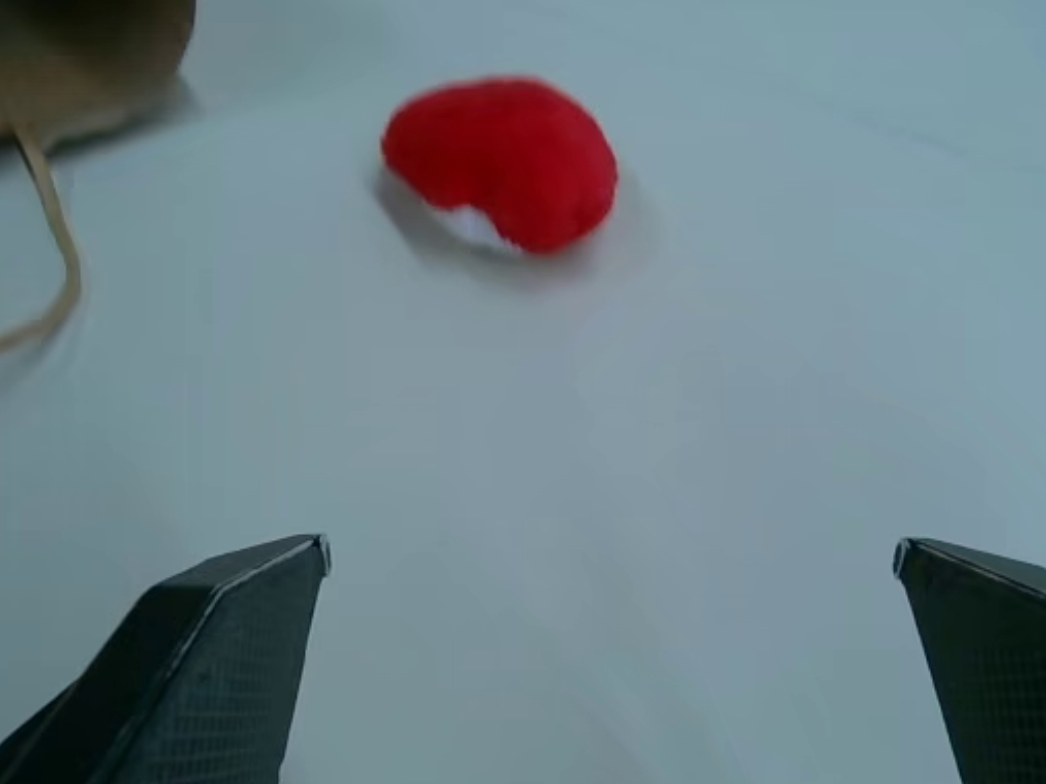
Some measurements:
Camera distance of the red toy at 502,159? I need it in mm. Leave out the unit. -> 213
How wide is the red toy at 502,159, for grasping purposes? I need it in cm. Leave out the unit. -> 5.9
